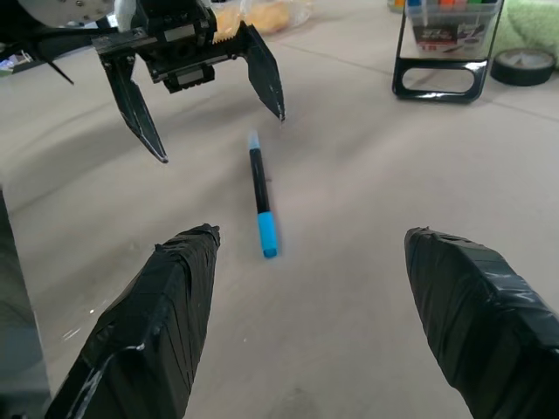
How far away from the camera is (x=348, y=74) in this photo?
36.4 centimetres

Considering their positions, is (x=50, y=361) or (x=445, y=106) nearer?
(x=50, y=361)

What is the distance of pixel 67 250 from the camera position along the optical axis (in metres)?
0.24

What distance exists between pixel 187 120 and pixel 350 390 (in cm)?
28.8

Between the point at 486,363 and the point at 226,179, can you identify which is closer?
the point at 486,363

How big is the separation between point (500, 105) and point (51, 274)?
1.207 feet

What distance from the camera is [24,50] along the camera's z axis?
25.6 cm

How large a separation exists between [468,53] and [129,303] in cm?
35.5

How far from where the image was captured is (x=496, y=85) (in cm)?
30.7

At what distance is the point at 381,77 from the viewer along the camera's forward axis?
0.35 meters

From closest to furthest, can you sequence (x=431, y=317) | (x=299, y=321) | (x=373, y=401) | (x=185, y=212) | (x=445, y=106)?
(x=431, y=317) < (x=373, y=401) < (x=299, y=321) < (x=185, y=212) < (x=445, y=106)

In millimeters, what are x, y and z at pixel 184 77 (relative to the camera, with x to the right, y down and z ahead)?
(-65, -93, 243)

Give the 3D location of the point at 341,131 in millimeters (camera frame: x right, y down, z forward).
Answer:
(55, -64, 288)

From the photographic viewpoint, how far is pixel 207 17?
0.21 m

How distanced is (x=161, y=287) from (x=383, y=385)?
0.369 ft

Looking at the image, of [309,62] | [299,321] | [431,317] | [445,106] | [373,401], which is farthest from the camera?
[309,62]

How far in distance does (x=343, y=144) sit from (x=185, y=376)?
233mm

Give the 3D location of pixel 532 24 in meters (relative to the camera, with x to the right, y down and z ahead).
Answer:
(0.237, -0.169, 0.315)

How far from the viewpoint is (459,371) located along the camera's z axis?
2.75 inches

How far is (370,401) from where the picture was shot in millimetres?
134

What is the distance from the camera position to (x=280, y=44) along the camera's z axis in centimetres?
47.6

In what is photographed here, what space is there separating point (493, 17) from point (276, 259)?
0.838ft

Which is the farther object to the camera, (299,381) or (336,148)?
(336,148)
